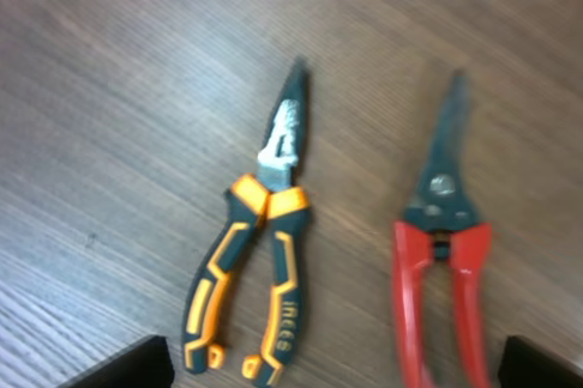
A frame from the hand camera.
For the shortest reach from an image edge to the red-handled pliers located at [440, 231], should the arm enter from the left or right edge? right
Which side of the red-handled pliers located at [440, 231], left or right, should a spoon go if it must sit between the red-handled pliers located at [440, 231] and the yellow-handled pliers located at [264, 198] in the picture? left
